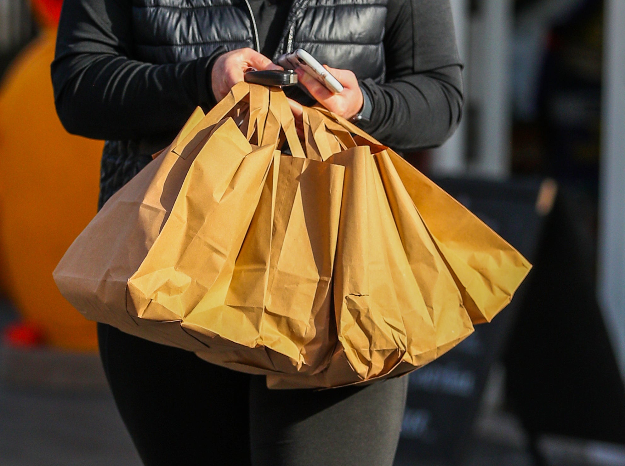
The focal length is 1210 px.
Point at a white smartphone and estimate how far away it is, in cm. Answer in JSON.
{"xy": [310, 69], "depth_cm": 197.0}
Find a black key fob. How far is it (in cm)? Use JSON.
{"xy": [272, 77], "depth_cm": 196.4}
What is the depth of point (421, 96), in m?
2.219
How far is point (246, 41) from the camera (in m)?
2.133
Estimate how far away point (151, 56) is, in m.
2.184
